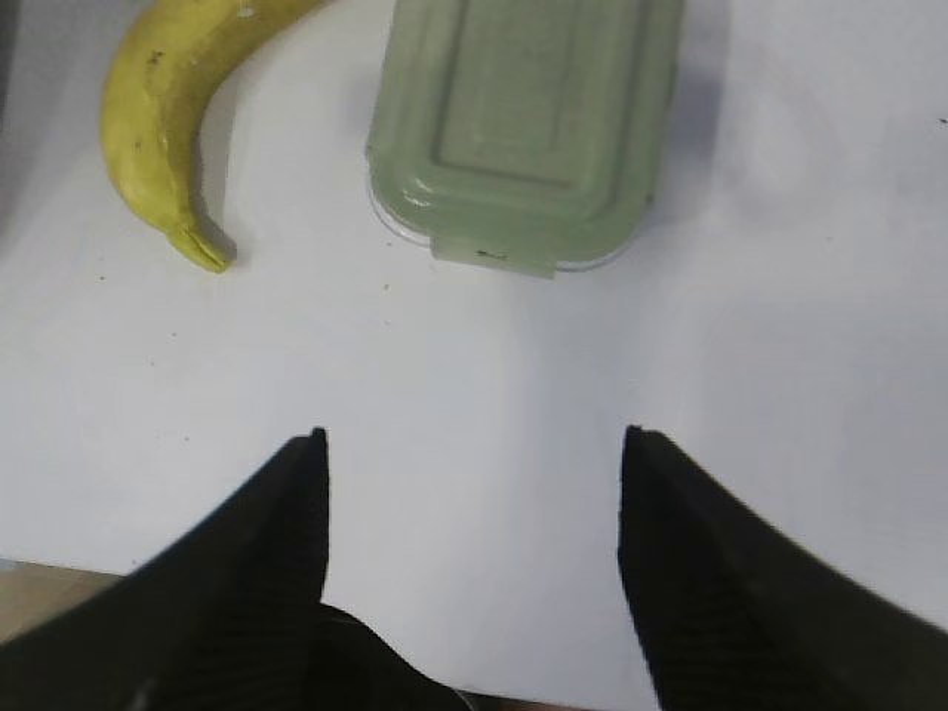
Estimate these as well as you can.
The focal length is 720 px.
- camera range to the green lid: 0.257 m.
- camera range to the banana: 0.297 m.
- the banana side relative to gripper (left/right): Left.
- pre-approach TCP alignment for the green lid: 0.019 m to the right / 0.027 m up.
